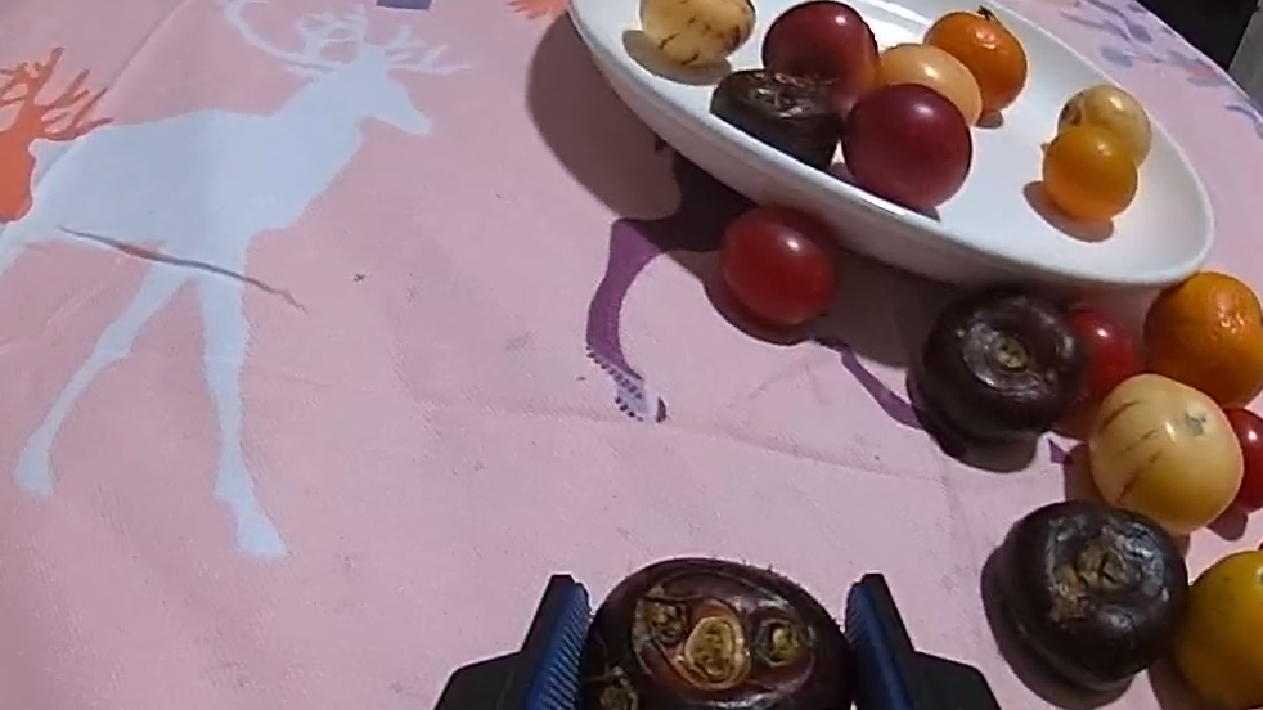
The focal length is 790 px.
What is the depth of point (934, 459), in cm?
18.3
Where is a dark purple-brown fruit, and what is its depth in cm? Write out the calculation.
Location: (714, 673)
Opposite edges: (584, 663), (849, 703)
Span in pixels = √((849 - 584)² + (703 - 663)²) = 268 px
True span ≈ 3.8 cm
Distance = focal length · true span / span in pixels = 790 · 3.8 / 268 = 11.2 cm
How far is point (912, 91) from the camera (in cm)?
21.0
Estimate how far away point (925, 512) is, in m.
0.172
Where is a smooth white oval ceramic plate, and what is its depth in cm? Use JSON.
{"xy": [1172, 197], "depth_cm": 27.0}
